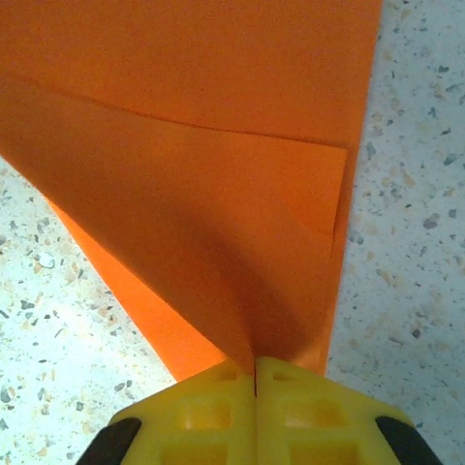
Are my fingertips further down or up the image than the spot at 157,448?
In the image, the fingertips appear further up.

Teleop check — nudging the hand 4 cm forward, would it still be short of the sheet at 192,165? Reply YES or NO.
NO

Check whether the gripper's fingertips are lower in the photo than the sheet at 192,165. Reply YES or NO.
YES.

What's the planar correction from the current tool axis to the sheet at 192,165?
Shift 17 mm to the left and 45 mm up.

